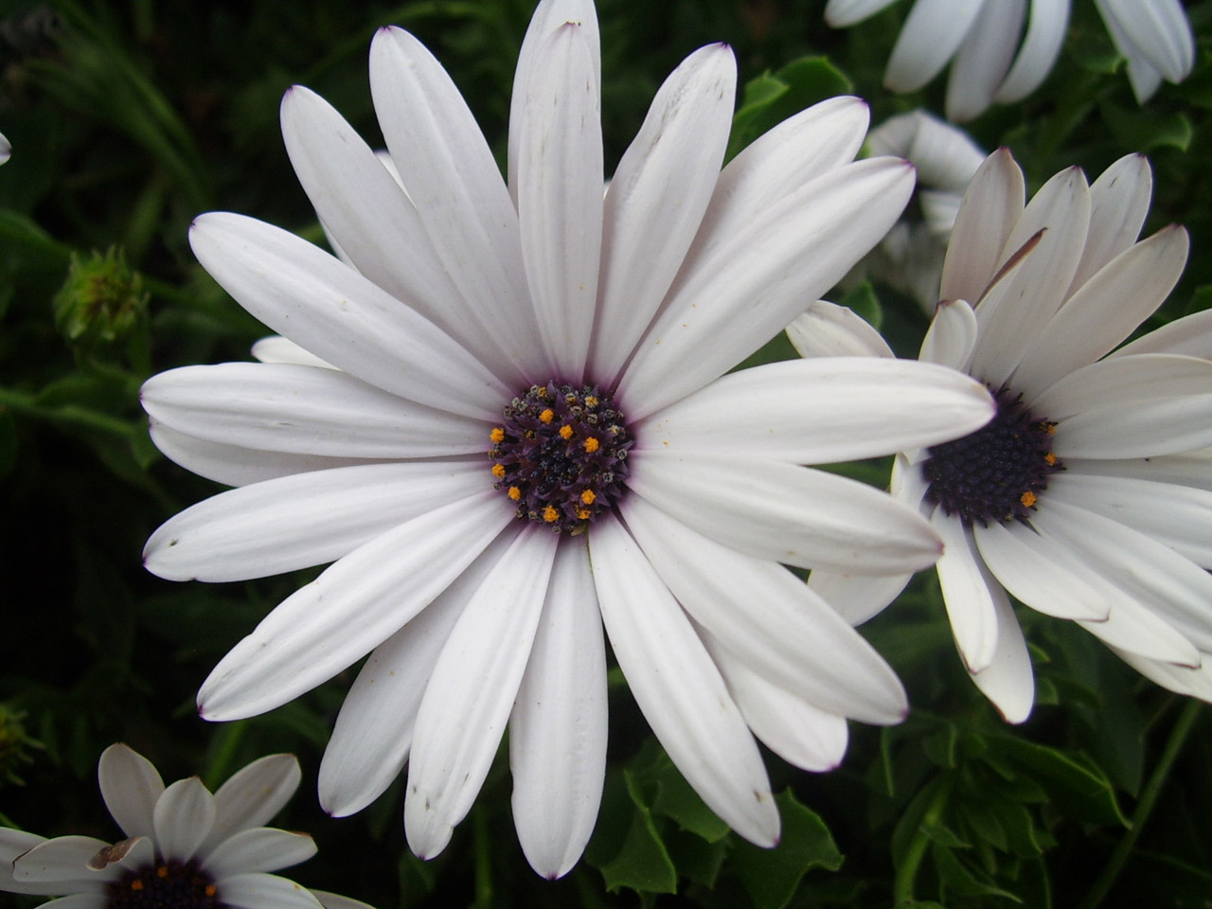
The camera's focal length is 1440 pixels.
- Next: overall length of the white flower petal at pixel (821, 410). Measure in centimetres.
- About 2.6 cm.
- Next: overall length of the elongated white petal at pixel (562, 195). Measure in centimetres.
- About 2.7 cm.
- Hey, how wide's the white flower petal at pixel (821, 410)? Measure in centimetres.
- About 0.8 cm.
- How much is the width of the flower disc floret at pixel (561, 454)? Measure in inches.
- About 0.5 in.
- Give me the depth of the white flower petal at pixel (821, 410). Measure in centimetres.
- About 10.4 cm.
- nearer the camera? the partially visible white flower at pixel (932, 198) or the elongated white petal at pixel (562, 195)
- The elongated white petal.
